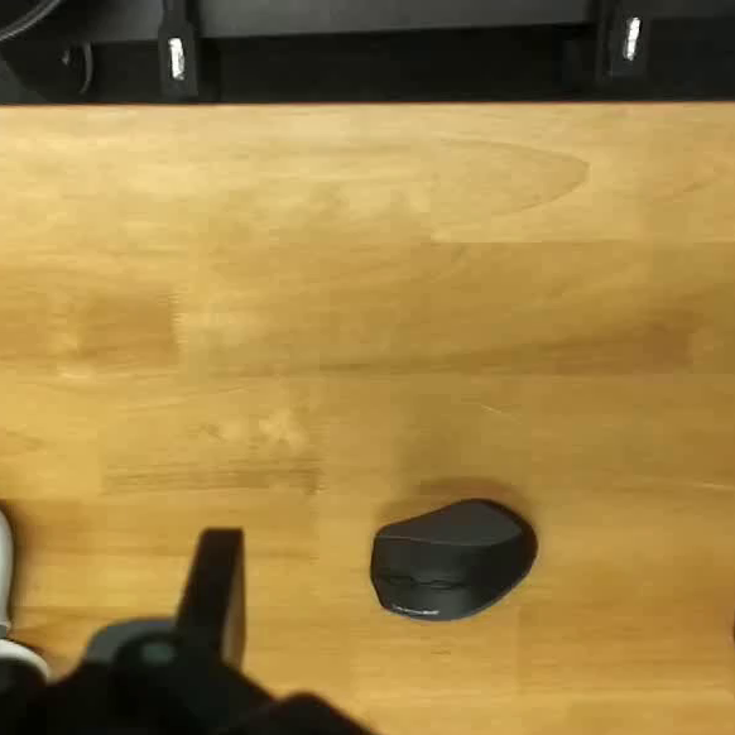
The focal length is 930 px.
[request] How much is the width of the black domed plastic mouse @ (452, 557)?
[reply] I'd estimate 6.6 cm.
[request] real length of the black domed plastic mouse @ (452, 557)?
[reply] Somewhere around 10.4 cm.
